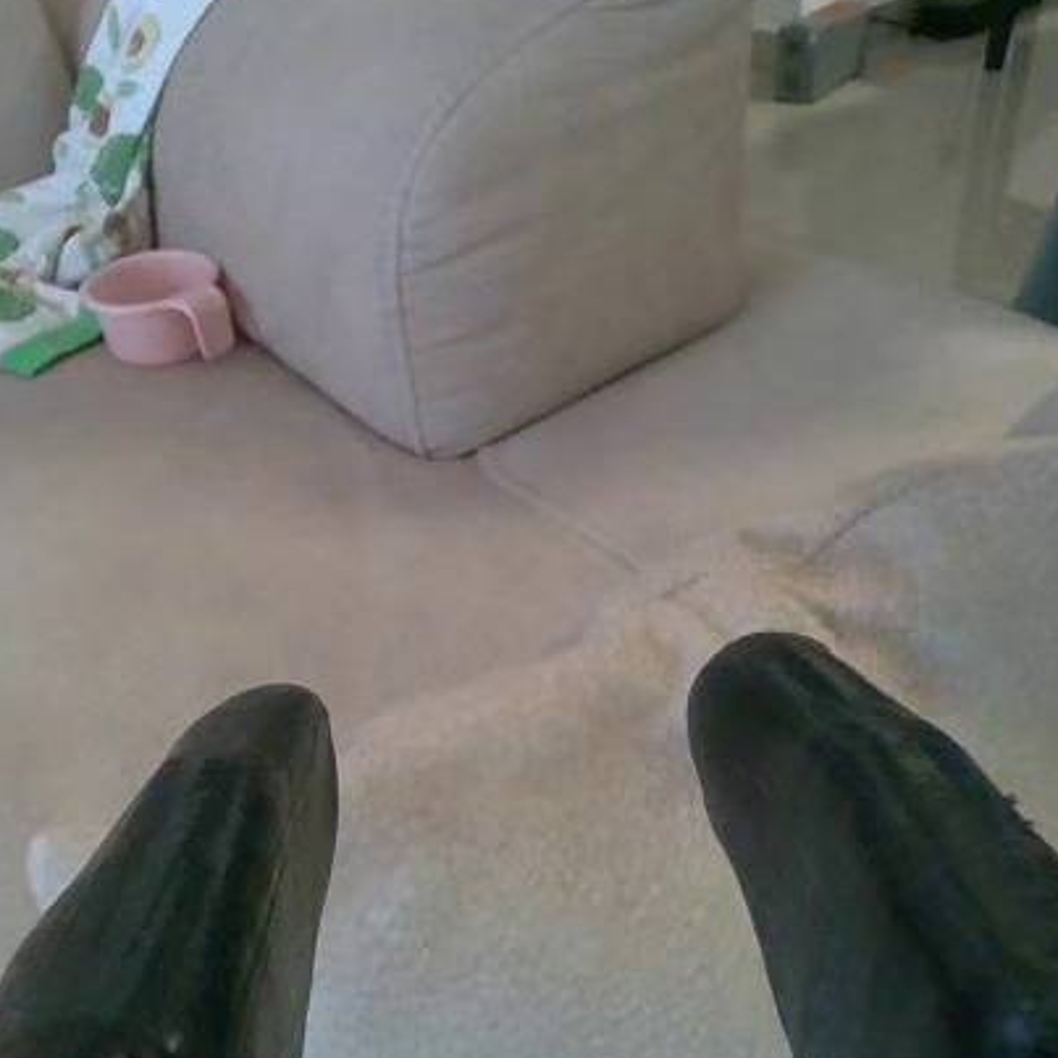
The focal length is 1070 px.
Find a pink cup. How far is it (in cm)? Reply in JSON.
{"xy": [161, 308], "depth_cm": 55.9}
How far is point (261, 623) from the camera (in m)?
0.42
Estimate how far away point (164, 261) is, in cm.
60.5
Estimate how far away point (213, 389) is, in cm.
55.5
